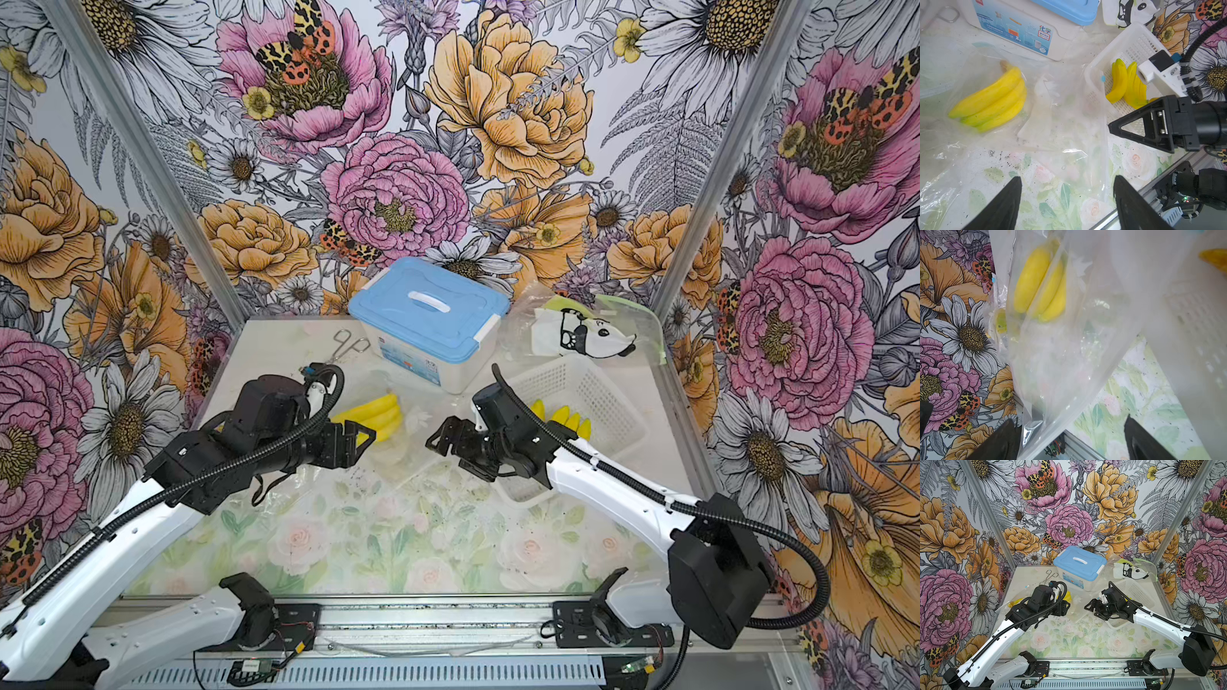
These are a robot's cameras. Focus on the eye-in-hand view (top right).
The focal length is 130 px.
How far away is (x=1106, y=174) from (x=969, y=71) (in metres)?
0.438

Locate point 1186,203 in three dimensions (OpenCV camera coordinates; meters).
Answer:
(0.367, 0.269, 0.441)

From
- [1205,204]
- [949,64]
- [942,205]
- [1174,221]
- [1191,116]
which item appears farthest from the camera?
[1174,221]

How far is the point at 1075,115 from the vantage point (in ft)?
1.264

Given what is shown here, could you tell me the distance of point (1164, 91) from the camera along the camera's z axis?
22.2cm

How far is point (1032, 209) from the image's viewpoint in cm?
28.9

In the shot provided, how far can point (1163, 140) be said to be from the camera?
0.180 m

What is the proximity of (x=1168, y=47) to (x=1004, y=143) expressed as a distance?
82.2 cm

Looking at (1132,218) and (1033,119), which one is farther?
(1033,119)

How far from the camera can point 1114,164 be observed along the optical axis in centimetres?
39.3

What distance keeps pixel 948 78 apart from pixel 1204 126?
485 millimetres

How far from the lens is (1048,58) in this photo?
0.401 meters

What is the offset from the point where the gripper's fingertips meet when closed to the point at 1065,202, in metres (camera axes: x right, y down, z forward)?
(-0.017, 0.151, 0.220)

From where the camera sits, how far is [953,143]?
26.5cm

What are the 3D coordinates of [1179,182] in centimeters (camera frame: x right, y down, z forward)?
(33.5, 20.1, 42.7)

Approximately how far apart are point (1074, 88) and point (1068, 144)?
6.50 inches

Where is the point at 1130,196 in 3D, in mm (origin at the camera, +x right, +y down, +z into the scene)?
(32, 43, 76)

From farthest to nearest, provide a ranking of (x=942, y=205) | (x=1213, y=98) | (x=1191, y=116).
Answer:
(x=1213, y=98), (x=942, y=205), (x=1191, y=116)

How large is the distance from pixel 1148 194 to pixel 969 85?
58.0 centimetres

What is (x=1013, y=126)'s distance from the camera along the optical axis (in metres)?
0.316

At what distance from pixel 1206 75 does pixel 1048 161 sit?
729 millimetres

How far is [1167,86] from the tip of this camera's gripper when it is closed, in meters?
0.209

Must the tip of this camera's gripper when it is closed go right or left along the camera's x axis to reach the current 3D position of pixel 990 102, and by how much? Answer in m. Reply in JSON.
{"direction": "left", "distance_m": 0.159}

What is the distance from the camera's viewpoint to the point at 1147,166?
43.6cm

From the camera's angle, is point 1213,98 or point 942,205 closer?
point 942,205

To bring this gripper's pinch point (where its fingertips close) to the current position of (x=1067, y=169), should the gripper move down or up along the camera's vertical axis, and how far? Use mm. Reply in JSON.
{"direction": "down", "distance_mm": 85}

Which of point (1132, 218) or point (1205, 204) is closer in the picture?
point (1132, 218)
